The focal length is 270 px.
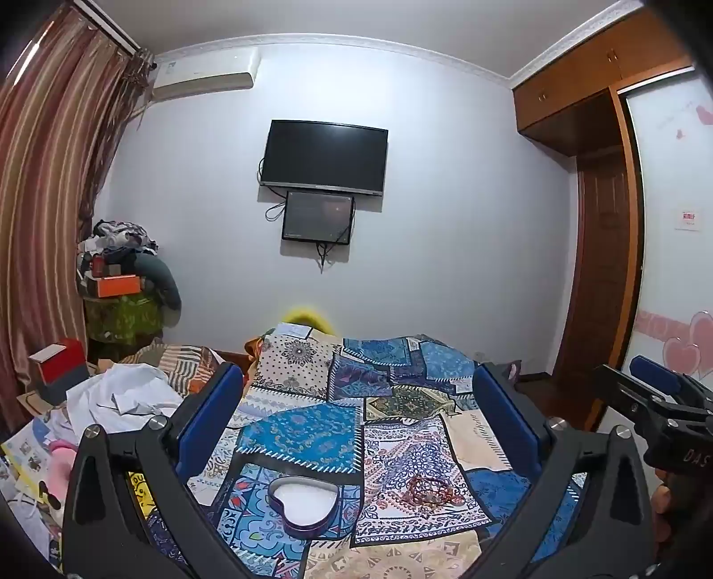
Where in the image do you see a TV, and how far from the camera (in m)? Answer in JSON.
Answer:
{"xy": [323, 156], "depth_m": 1.475}

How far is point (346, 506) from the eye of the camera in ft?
0.99

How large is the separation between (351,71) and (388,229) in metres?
1.17

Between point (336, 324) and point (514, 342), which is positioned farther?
point (514, 342)

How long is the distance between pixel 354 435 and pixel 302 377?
312 mm

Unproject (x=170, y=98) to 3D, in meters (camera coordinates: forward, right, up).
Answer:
(1.328, -1.418, 1.428)

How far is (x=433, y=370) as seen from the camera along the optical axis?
894 mm

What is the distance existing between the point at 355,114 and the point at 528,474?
1.87 m

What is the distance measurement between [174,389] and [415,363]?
0.91 metres

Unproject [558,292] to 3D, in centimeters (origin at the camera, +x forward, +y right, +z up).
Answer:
(185.4, 167.9, -4.6)

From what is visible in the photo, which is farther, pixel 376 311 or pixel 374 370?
pixel 376 311

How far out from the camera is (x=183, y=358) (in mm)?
966

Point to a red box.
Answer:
(59, 362)

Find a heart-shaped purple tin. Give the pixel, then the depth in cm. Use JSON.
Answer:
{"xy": [304, 505], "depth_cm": 27.4}

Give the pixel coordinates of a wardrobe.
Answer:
(673, 171)

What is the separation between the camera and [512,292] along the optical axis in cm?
179.8

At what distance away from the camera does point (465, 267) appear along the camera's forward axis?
1729mm

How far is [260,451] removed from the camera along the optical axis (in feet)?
1.24

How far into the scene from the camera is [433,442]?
0.41m

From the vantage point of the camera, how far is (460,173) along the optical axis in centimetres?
163.9

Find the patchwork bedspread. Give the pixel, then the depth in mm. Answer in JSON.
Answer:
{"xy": [312, 427], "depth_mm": 483}

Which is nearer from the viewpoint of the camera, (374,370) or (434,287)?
(374,370)
